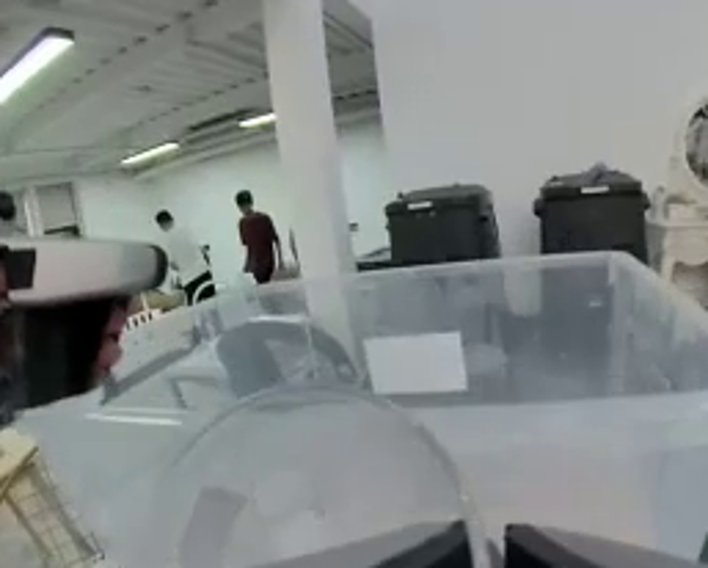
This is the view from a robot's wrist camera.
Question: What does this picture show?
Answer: A large clear plastic container fills the foreground of a white-walled room, with two black bins by the wall, a white pillar, and people in the background.

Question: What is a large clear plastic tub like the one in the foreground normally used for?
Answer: It is normally used for storing or carrying things.

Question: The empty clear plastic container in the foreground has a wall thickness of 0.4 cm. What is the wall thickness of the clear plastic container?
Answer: 0.4 cm

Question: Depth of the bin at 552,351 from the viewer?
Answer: 0.52 meters

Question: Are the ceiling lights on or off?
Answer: The ceiling lights are on.

